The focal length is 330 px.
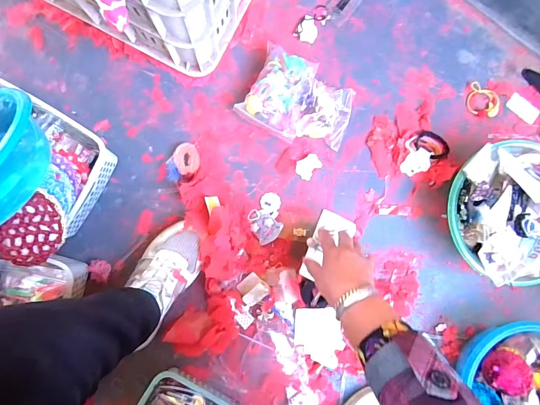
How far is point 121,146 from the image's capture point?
56.8cm

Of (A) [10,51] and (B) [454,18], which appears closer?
(A) [10,51]

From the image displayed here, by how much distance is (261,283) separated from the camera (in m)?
0.557

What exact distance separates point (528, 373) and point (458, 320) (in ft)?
0.393

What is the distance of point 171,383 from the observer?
528 mm

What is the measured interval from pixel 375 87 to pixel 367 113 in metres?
0.052

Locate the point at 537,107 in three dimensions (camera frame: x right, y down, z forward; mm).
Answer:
(520, -185, 641)

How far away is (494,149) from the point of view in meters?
0.557

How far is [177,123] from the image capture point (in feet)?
1.905

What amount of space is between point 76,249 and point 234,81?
39.4 centimetres

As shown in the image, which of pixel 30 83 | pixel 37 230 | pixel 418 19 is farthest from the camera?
pixel 418 19

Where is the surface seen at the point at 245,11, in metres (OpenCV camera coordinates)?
(-0.044, -0.337, 0.582)

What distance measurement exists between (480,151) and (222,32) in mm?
479

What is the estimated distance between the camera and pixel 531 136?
62.6cm

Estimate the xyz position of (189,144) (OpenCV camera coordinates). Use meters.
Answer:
(-0.138, -0.099, 0.564)

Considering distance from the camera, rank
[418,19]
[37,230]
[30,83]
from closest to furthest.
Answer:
[37,230]
[30,83]
[418,19]

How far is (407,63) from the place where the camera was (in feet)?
2.029

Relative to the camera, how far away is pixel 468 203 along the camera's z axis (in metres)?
0.539

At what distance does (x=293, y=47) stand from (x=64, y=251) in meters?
0.527

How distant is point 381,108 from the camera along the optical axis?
60.9 cm

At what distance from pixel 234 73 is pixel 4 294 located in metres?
0.481

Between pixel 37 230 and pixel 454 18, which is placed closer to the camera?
pixel 37 230

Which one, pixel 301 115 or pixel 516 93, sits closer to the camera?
pixel 301 115
